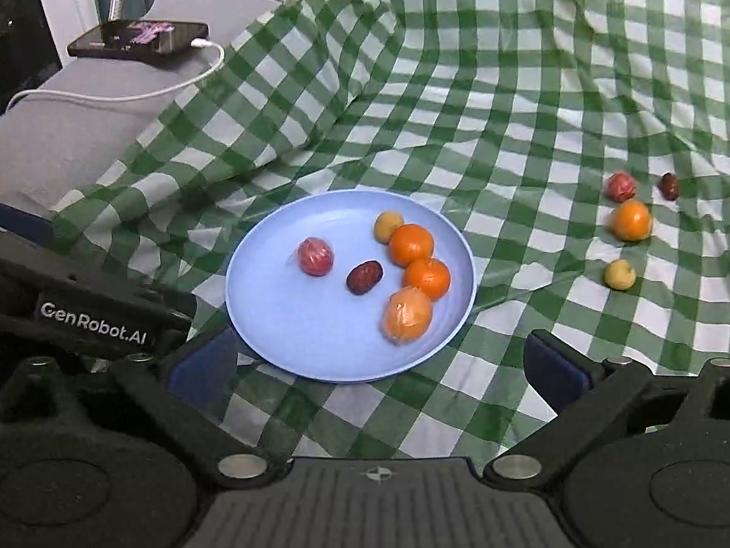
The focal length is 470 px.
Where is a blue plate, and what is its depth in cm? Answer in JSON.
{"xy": [303, 323], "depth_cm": 35.4}
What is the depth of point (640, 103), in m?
0.512
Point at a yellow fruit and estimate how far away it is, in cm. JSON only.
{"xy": [618, 275], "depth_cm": 35.6}
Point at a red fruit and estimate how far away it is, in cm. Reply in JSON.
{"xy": [314, 250], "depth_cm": 37.6}
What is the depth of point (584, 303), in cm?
35.5
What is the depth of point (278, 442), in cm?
28.3
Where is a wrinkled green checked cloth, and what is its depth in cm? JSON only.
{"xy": [535, 2], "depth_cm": 57.4}
